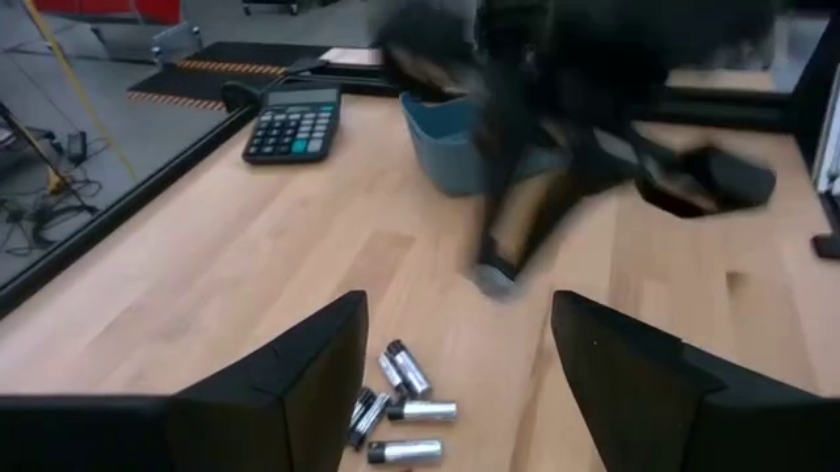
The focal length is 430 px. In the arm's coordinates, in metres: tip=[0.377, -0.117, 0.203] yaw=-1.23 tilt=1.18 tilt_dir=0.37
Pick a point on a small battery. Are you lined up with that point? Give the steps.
Small battery: pixel (386, 451)
Spot straight below the gripper: below the image
Error right in the image ≈ -0.049 m
Error up in the image ≈ 0.045 m
Image right, in the arm's axes = (cos(yaw), sin(yaw)) = (cos(-1.23), sin(-1.23)) = (0.334, -0.942)
Image up, in the arm's axes = (-sin(yaw), cos(yaw)) = (0.942, 0.334)
Move = error right × image right + error up × image up = -0.049 × (0.334, -0.942) + 0.045 × (0.942, 0.334) = (0.026, 0.061) m
Goal = tip + move = (0.377, -0.117) + (0.026, 0.061) = (0.403, -0.056) m
Length of the move = √(0.026² + 0.061²) = 0.066 m
Lined up (within 0.02 m)? 0.066 ≥ 0.02, so no
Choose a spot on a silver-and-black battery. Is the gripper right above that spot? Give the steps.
Silver-and-black battery: pixel (407, 365)
Spot straight below the gripper: below the image
Error right in the image ≈ -0.037 m
Error up in the image ≈ 0.108 m
Image right, in the arm's axes = (cos(yaw), sin(yaw)) = (cos(-1.23), sin(-1.23)) = (0.334, -0.942)
Image up, in the arm's axes = (-sin(yaw), cos(yaw)) = (0.942, 0.334)
Move = error right × image right + error up × image up = -0.037 × (0.334, -0.942) + 0.108 × (0.942, 0.334) = (0.089, 0.071) m
Goal = tip + move = (0.377, -0.117) + (0.089, 0.071) = (0.466, -0.046) m
Length of the move = √(0.089² + 0.071²) = 0.114 m
Lined up (within 0.02 m)? 0.114 ≥ 0.02, so no
